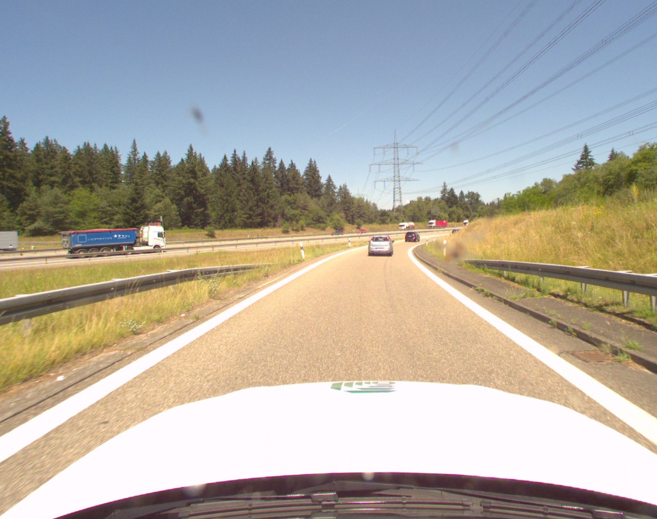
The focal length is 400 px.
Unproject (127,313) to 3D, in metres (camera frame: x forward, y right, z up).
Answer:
(6.96, -3.31, -0.86)

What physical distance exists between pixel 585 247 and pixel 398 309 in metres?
8.92

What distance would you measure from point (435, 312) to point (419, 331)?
5.68 feet

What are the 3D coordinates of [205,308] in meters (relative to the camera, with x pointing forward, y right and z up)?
(8.62, -2.52, -0.99)

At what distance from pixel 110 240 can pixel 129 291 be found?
5188 centimetres

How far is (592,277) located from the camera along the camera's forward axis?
7058mm

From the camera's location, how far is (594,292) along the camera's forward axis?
7644mm

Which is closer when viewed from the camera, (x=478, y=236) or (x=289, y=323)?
(x=289, y=323)

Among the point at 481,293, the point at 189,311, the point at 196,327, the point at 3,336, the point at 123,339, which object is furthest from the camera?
the point at 481,293

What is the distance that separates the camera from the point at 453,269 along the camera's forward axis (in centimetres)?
1559

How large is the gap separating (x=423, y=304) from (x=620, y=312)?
367 cm

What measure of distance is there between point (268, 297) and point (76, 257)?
44437mm

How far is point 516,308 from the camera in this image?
801 centimetres

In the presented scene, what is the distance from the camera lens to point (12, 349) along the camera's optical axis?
4771mm

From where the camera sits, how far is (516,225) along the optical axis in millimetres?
22280

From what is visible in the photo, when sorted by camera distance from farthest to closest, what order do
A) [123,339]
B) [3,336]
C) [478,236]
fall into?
1. [478,236]
2. [123,339]
3. [3,336]

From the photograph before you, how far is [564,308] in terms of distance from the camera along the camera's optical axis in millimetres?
7161

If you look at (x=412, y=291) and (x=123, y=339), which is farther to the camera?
(x=412, y=291)

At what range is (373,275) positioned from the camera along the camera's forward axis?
588 inches

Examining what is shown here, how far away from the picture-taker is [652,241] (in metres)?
10.4

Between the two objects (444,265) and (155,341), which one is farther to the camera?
(444,265)

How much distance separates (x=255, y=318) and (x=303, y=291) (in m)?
3.38

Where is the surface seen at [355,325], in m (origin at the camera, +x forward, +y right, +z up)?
(6.74, 0.48, -1.09)
